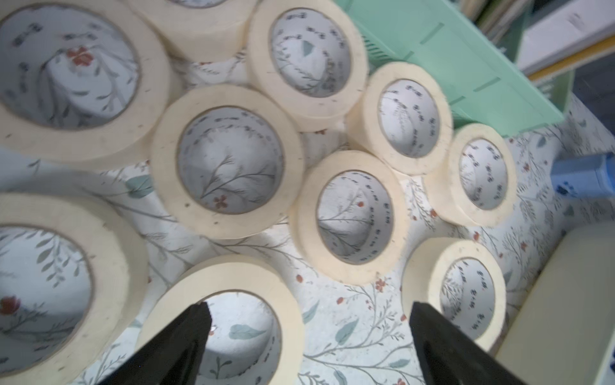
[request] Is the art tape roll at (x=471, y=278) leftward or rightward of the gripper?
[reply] right
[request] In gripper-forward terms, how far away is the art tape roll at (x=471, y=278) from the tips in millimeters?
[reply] 127
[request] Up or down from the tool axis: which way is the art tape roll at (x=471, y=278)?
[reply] down
